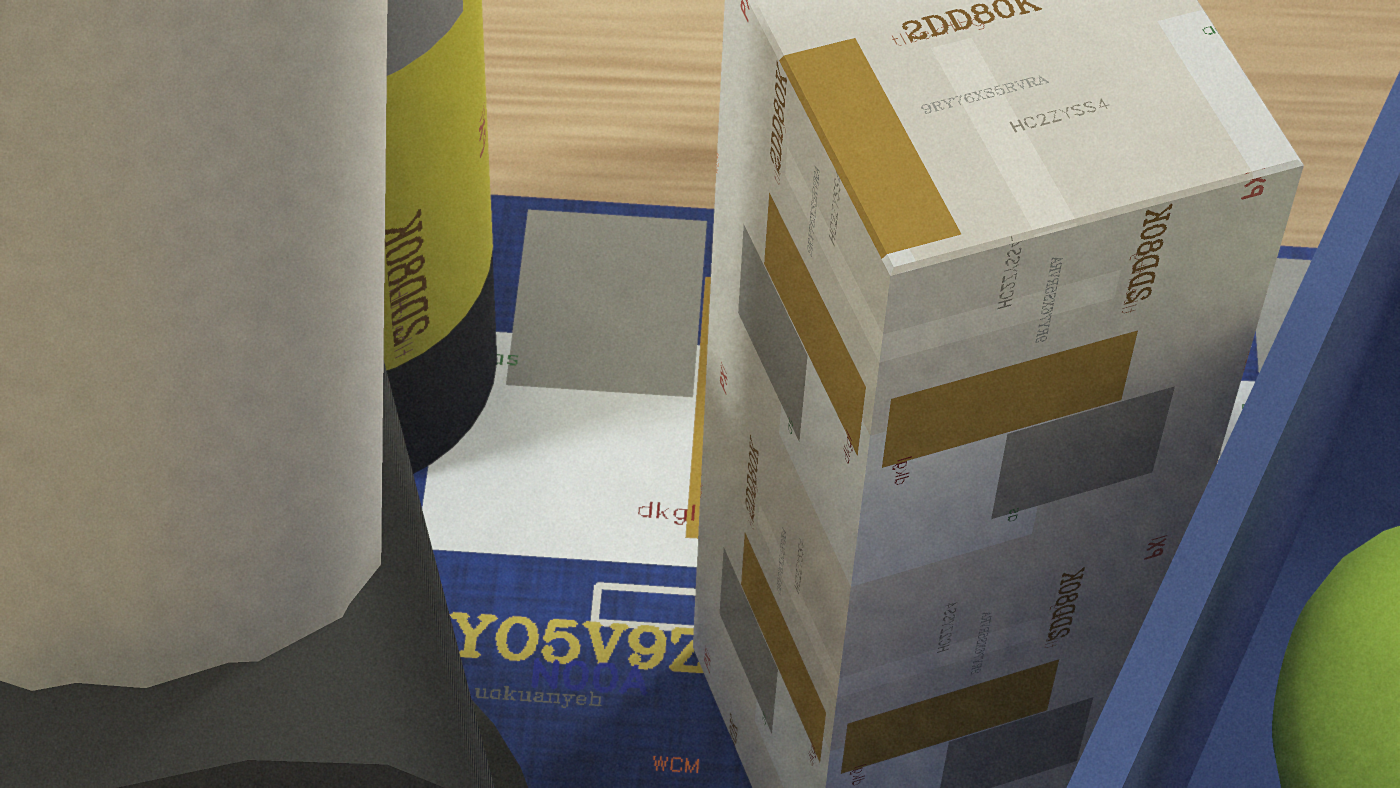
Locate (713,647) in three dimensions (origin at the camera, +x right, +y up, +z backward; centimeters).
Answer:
(0.3, -5.2, -59.3)

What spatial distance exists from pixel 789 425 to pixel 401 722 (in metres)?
0.095

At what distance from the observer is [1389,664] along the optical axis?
0.418m

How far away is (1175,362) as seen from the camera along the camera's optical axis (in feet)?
1.512

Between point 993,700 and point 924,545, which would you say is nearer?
point 924,545

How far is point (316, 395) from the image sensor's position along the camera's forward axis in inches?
15.25

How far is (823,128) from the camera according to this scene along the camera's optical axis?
0.431 metres

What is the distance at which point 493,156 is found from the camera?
27.54 inches

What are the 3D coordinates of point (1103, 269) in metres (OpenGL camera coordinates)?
(0.060, 0.019, -0.433)

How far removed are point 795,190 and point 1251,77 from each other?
0.302 m

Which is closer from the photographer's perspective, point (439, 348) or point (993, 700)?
point (993, 700)

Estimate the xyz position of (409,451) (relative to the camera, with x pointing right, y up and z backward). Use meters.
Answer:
(-0.063, -0.013, -0.632)

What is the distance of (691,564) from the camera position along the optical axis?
2.055 ft

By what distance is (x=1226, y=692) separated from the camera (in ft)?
1.979

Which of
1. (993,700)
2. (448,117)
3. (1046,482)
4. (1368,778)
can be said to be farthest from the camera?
(448,117)

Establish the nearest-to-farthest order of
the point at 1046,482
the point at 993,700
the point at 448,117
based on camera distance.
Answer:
1. the point at 1046,482
2. the point at 993,700
3. the point at 448,117

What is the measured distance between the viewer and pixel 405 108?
21.62 inches

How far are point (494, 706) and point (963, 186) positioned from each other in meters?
0.218

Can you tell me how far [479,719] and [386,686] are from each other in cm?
13.2

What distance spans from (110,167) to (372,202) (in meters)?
0.054

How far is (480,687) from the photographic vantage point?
1.989ft

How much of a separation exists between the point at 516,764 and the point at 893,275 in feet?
0.591

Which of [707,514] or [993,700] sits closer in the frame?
[993,700]
